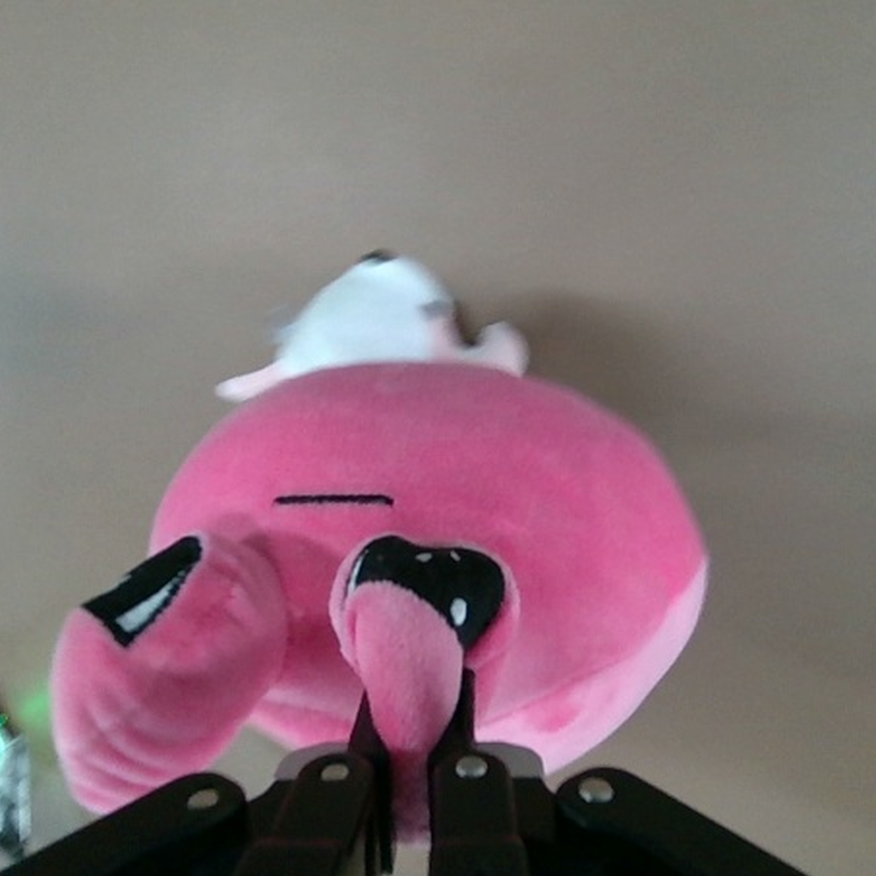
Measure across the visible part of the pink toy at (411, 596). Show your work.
Actual size: about 14.9 cm
Edges: (132, 571), (693, 623)
Apparent size = sqrt((693 - 132)^2 + (623 - 571)^2) = 563 px
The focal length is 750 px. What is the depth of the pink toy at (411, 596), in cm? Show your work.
Distance = focal length * actual size / apparent size = 750 * 14.9 / 563 = 19.8 cm
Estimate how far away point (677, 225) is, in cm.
47.9
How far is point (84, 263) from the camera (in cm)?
68.2
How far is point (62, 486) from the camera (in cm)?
75.6
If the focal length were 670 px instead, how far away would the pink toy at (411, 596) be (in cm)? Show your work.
Distance = focal length * actual size / apparent size = 670 * 14.9 / 563 = 17.7 cm
